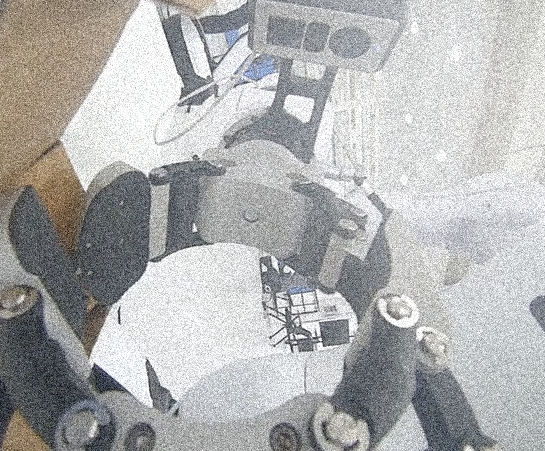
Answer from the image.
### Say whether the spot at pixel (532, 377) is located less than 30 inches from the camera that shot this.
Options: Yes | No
Yes

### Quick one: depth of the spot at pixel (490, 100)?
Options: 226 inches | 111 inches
226 inches

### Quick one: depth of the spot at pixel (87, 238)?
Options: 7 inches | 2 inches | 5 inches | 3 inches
5 inches

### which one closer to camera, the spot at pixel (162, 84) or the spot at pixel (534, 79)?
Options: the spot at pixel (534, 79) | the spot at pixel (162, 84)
the spot at pixel (162, 84)

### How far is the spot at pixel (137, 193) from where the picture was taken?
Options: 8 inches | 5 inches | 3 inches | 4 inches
5 inches

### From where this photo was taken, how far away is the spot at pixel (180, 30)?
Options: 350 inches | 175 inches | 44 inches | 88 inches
88 inches

